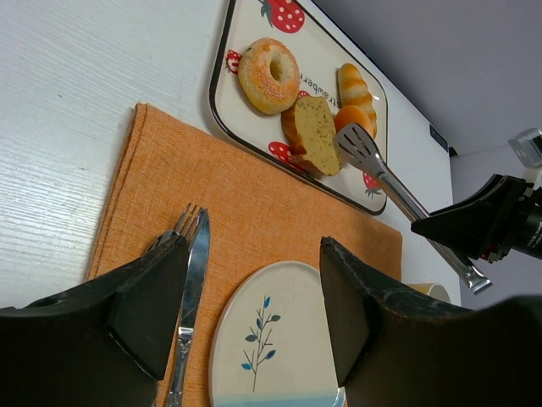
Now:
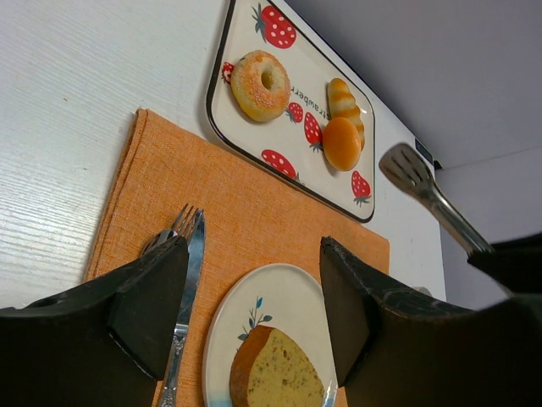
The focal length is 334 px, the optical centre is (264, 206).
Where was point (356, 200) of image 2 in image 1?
[368, 192]
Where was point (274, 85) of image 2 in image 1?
[284, 74]
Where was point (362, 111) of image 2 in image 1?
[375, 98]
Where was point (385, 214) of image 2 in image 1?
hidden
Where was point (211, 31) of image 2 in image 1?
[214, 17]
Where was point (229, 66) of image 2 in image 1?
[233, 54]
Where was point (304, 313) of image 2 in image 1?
[313, 311]
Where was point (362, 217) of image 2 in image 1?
[374, 209]
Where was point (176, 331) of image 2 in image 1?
[181, 333]
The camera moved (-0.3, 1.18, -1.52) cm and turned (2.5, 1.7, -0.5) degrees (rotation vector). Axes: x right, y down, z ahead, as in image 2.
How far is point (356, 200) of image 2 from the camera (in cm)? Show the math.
In image 1: (368, 192)
Lens distortion: small
With the camera's turn undone = (368, 192) rotated by (-2.5, -1.7, 0.5) degrees = (357, 207)
Parallax in y = 207 - 200 = 7 px, too small to triangulate
Estimated depth: about 57.0 cm
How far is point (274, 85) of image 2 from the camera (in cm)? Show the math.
In image 1: (284, 74)
Lens distortion: small
With the camera's turn undone = (284, 74) rotated by (-2.5, -1.7, 0.5) degrees = (275, 91)
Parallax in y = 91 - 85 = 6 px, too small to triangulate
Estimated depth: about 42.7 cm
